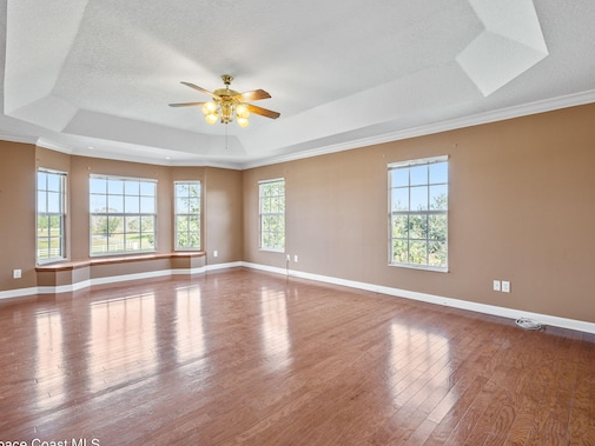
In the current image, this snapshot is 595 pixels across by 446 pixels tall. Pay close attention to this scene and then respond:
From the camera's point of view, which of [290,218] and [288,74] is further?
[290,218]

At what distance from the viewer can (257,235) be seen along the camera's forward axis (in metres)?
7.88

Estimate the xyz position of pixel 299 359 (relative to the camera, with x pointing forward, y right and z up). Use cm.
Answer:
(295, 3, -123)

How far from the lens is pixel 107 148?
20.6ft

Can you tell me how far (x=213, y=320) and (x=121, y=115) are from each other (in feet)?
11.3

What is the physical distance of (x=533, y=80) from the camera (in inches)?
119

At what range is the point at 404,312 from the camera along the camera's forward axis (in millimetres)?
4268

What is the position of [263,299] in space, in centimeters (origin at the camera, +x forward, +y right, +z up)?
(514, -52, -119)

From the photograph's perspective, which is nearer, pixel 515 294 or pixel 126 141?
pixel 515 294

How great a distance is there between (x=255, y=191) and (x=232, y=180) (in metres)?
0.68

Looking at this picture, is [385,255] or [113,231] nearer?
[385,255]

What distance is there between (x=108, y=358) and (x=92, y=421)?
1046 mm

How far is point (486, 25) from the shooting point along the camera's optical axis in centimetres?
252

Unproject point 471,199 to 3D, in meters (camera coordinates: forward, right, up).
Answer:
(4.21, 2.35, 0.32)

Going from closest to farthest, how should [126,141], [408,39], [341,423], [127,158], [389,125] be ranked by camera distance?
1. [341,423]
2. [408,39]
3. [389,125]
4. [126,141]
5. [127,158]

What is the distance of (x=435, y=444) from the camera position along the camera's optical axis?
1.80 m

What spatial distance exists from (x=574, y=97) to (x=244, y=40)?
3517mm

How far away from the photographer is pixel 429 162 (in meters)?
4.69

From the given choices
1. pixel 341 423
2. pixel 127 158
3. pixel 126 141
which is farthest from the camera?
pixel 127 158

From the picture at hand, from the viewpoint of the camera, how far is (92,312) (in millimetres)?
4588

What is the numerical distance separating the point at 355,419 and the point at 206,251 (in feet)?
20.3

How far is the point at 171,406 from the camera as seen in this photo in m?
2.27

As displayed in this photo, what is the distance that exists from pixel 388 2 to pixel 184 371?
332cm
